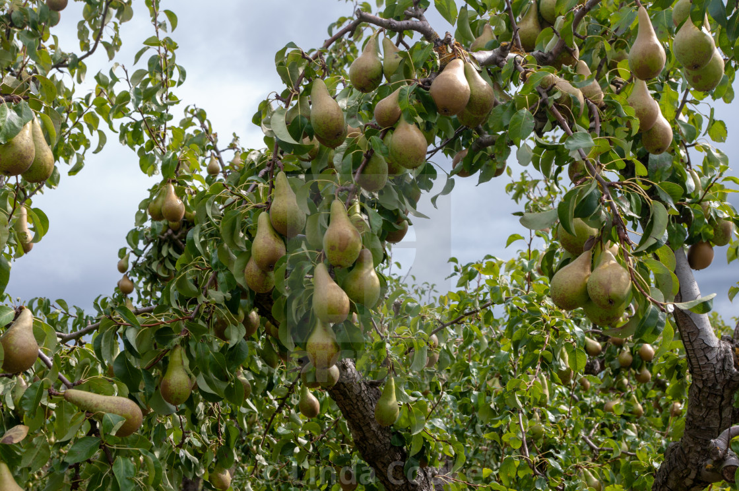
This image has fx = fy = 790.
Judging by the image, how wide do you think the pear @ <108, 407> is?
Answer:
Around 5.7 cm.
What would a ruler say the pear @ <108, 407> is, lengthwise?
Answer:
Around 12.0 cm.
